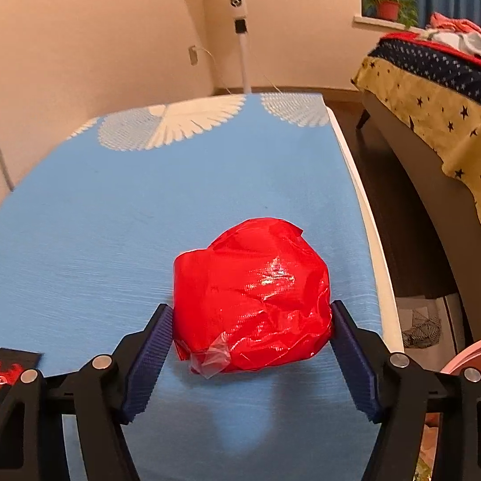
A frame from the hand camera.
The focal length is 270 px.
(1) Find which of the standing fan and the crumpled red plastic wrapper lies farther from the camera.
Solution: The standing fan.
(2) How wide does the crumpled red plastic wrapper measure in cm?
Solution: Around 6.9 cm.
